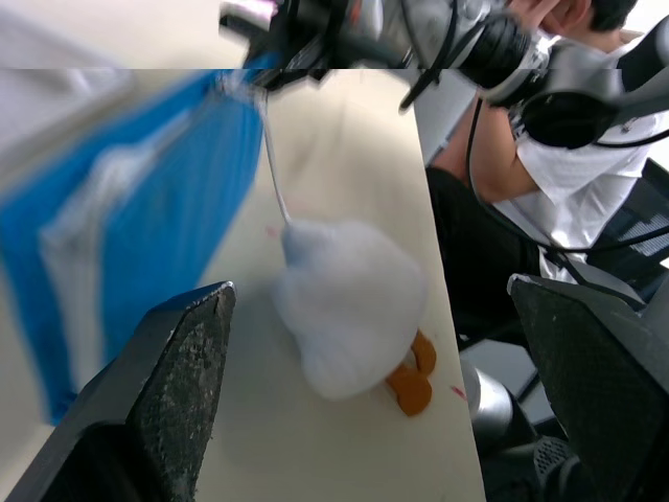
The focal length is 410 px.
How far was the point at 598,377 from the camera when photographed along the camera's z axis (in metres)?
0.068

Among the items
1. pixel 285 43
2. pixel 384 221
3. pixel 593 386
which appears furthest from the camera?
pixel 384 221

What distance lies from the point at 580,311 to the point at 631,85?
31.1 cm

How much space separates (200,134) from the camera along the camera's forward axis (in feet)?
0.482

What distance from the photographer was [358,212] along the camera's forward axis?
30.6 centimetres

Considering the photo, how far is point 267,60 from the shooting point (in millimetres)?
204

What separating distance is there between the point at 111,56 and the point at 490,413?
0.420 metres

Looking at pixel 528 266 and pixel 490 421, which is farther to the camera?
pixel 528 266

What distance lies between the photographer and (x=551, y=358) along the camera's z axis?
0.272 feet

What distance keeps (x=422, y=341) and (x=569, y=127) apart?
0.234 m

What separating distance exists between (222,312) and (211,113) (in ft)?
0.304

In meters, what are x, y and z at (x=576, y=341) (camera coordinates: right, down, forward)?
(0.044, 0.017, 0.075)

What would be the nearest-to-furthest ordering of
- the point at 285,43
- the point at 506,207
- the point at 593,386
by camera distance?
the point at 593,386 < the point at 285,43 < the point at 506,207

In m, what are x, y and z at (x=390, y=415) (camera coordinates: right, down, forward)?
(0.025, 0.074, 0.183)

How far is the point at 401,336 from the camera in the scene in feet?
0.671

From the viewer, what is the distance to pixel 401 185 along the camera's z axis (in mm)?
372

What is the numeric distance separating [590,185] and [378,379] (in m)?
0.888

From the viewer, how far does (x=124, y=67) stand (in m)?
0.302

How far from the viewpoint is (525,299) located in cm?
9.5

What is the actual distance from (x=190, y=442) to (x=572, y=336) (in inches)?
2.83

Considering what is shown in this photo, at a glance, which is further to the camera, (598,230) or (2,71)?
(598,230)

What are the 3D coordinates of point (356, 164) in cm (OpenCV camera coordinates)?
(1.9, -7.6, 36.5)
